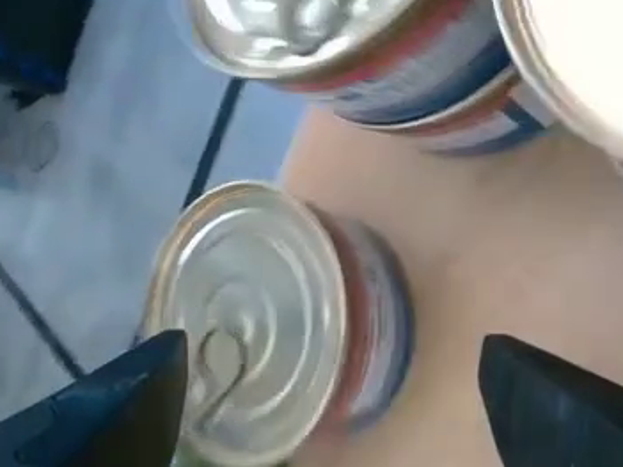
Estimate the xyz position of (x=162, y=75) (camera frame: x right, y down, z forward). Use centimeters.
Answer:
(-48.9, -51.5, 188.0)

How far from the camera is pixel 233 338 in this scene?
0.552 feet

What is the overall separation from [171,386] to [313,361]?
0.062m

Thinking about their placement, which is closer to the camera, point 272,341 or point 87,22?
point 272,341

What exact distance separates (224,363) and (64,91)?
7.981 ft

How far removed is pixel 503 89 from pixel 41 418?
115 millimetres

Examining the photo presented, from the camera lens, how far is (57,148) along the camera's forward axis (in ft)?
7.432

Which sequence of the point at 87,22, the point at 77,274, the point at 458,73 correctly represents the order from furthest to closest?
the point at 87,22
the point at 77,274
the point at 458,73

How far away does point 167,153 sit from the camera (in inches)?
70.37

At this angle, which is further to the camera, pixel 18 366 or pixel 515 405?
pixel 18 366

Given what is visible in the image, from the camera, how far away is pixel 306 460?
0.195m

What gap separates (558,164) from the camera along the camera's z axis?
159mm

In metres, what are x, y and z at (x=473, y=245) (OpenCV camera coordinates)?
(0.047, 0.004, 0.170)

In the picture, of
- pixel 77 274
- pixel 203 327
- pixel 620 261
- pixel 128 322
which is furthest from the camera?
pixel 77 274

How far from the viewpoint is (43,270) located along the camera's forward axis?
2186 millimetres

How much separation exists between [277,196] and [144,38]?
6.612ft

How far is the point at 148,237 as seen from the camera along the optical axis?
1780 millimetres

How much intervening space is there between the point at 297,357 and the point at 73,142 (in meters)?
2.274

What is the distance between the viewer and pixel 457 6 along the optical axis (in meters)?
0.109

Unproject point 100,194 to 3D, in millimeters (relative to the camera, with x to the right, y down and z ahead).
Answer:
(-750, -138, 2010)

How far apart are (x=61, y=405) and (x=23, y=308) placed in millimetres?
2468

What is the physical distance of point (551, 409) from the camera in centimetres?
8.4

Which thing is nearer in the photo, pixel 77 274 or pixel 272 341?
pixel 272 341
